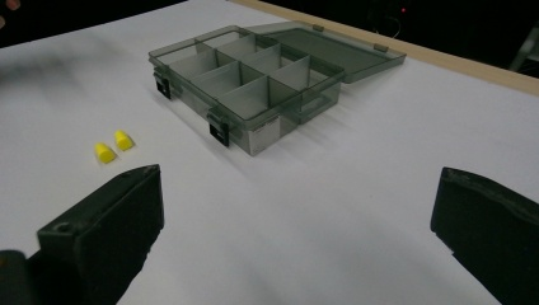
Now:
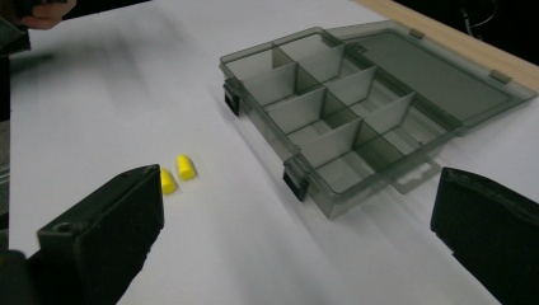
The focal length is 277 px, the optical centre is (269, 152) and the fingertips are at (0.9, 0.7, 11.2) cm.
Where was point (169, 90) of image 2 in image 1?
[105, 89]
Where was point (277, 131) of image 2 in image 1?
[198, 92]
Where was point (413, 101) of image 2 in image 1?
[311, 63]
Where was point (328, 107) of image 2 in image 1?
[245, 77]
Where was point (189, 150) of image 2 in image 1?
[125, 128]
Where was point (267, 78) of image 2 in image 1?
[191, 61]
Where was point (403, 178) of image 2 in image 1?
[301, 108]
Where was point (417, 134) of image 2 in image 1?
[313, 83]
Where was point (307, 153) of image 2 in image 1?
[223, 101]
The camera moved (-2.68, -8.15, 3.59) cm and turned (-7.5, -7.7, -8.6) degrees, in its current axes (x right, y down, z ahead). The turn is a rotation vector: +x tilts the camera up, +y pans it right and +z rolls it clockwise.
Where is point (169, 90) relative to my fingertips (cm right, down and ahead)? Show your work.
Match in image 1: (105, 89)
Lens distortion: small
With the camera's turn undone = (105, 89) rotated by (7.5, 7.7, 8.6) degrees = (159, 34)
Shift in y = 34 − 90 = -56 px
Pixels from centre = 34 − 152 = -118 px
Depth = (focal length × move down − pixels from centre × move ahead) / shift = (277 × (-8.15) − (-118) × 3.59) / (-56) = (-2257.55 − (-423.62)) / (-56) = -1833.93 / (-56) = 32.7 cm
Right of the camera = (x − centre x) × depth / focal length = (169 − 269) × 32.7 / 277 = -11.8 cm
Down from the camera = (y − centre y) × depth / focal length = (90 − 152) × 32.7 / 277 = -7.3 cm
From the fingertips = (right, down, depth) − fingertips = (-11.8, -7.3, 32.7) − (0.9, 0.7, 11.2) = (-12.7, -8.0, 21.5) cm
Between the fingers? no
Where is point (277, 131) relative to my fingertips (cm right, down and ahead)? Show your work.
Match in image 1: (198, 92)
Lens distortion: small
With the camera's turn undone = (198, 92) rotated by (7.5, 7.7, 8.6) degrees = (247, 47)
Shift in y = 47 − 131 = -84 px
Pixels from centre = 47 − 152 = -105 px
Depth = (focal length × move down − pixels from centre × move ahead) / shift = (277 × (-8.15) − (-105) × 3.59) / (-84) = (-2257.55 − (-376.95)) / (-84) = -1880.6 / (-84) = 22.4 cm
Right of the camera = (x − centre x) × depth / focal length = (277 − 269) × 22.4 / 277 = 0.6 cm
Down from the camera = (y − centre y) × depth / focal length = (131 − 152) × 22.4 / 277 = -1.7 cm
From the fingertips = (right, down, depth) − fingertips = (0.6, -1.7, 22.4) − (0.9, 0.7, 11.2) = (-0.3, -2.4, 11.2) cm
Between the fingers? no
